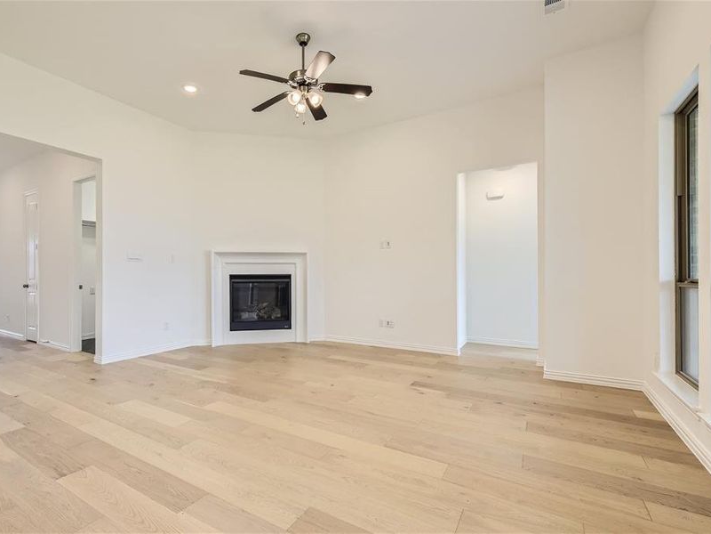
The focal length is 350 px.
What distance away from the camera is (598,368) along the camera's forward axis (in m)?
3.31

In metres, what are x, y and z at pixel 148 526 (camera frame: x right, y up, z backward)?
(-0.90, -1.13, -1.52)

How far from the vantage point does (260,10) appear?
2.77m

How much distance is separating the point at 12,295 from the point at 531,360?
27.0ft

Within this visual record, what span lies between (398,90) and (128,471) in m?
4.23

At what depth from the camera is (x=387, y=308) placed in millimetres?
5054

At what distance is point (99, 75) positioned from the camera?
12.0ft

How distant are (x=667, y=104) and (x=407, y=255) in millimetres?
2978

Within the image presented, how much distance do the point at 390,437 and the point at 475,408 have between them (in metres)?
0.88

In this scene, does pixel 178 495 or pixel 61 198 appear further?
pixel 61 198

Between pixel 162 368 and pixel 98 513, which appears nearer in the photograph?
pixel 98 513

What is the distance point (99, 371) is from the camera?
386 cm

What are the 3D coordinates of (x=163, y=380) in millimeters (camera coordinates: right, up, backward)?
(-1956, -1149, -3535)

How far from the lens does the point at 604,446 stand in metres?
2.18

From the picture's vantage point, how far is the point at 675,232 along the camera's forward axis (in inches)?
108

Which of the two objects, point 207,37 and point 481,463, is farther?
point 207,37

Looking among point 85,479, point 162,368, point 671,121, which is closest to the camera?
point 85,479

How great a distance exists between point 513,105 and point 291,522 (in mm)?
4540

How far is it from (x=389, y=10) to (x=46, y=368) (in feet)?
16.9

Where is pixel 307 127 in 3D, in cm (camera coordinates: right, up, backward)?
(-70, 203, -510)

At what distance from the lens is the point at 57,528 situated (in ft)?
4.99

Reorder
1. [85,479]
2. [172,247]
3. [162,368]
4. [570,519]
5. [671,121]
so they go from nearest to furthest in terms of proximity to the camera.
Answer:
[570,519] < [85,479] < [671,121] < [162,368] < [172,247]

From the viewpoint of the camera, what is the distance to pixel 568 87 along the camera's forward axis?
3.41m
